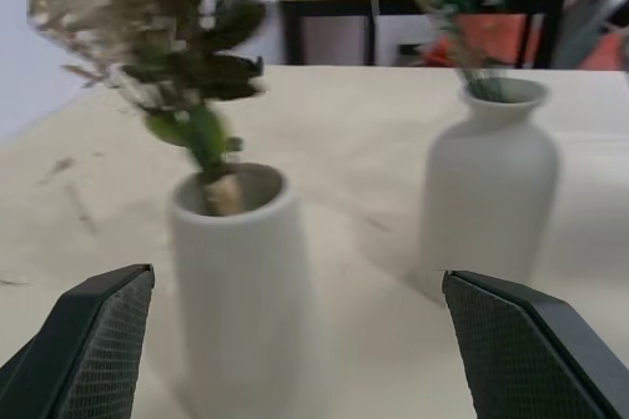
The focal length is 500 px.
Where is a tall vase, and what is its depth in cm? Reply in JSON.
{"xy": [494, 163], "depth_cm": 25.7}
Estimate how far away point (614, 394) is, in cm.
6.0
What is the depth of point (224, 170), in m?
0.21
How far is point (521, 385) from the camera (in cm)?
7.4
